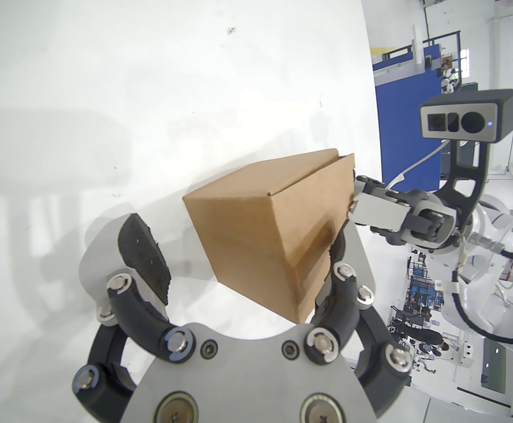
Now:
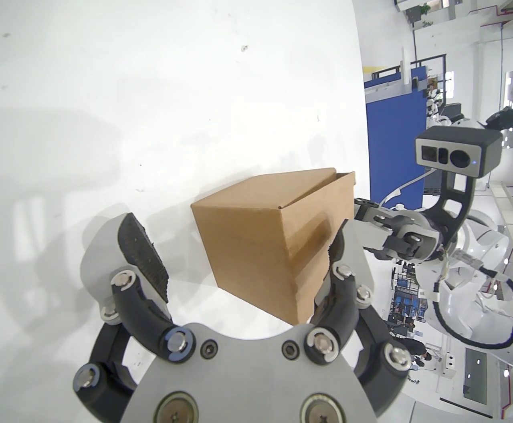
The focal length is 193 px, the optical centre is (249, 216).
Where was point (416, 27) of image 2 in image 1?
[427, 4]
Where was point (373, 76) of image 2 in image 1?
[383, 57]
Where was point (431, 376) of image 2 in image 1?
[448, 365]
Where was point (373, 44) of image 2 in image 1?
[383, 23]
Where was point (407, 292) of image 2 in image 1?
[424, 281]
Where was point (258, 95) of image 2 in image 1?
[253, 80]
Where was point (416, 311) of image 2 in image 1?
[433, 300]
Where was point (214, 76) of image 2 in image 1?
[203, 61]
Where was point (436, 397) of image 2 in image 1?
[453, 386]
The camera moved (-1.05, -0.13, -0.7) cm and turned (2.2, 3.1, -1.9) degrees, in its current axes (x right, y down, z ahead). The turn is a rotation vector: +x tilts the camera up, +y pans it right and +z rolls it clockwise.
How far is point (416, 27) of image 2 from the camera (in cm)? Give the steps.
Same point in image 1: (427, 4)
Lens distortion: too large to triangulate
Depth ≈ 440.1 cm
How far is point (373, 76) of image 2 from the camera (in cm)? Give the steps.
Same point in image 1: (383, 57)
Lens distortion: too large to triangulate
Depth ≈ 289.6 cm
